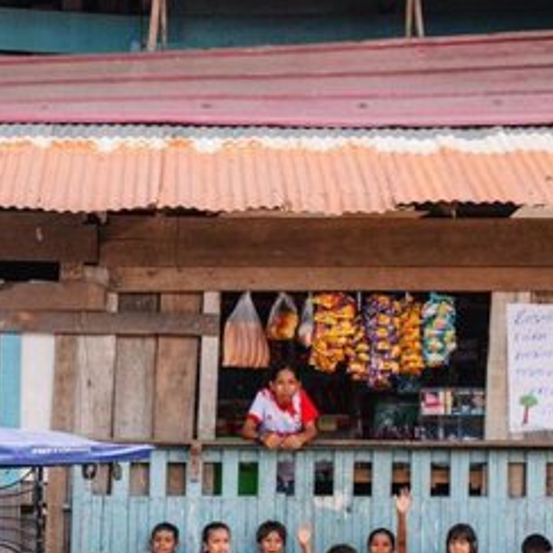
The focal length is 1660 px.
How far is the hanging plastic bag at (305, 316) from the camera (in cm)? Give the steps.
Edge pixels: (311, 293), (304, 346)
True span ≈ 37.5 cm
Span in the image = sqrt((311 - 304)^2 + (346 - 293)^2) = 53 px
Depth = focal length * true span / span in the image = 1660 * 37.5 / 53 = 1174.5 cm
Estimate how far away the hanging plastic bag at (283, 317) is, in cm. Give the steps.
Edge pixels: (288, 293), (278, 341)
True span ≈ 34.3 cm
Span in the image = sqrt((288 - 278)^2 + (341 - 293)^2) = 49 px
Depth = focal length * true span / span in the image = 1660 * 34.3 / 49 = 1162.0 cm
